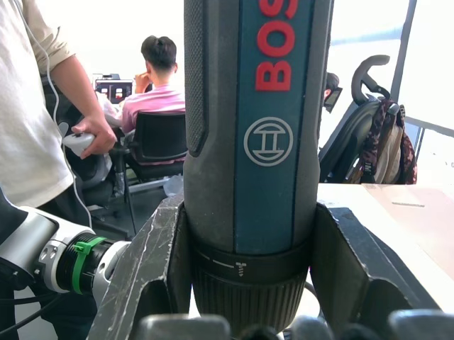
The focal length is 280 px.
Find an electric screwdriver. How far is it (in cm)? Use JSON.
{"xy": [256, 58], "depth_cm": 6.0}
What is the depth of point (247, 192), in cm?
6.8
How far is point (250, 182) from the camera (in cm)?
6.7
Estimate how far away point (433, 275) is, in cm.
36.2
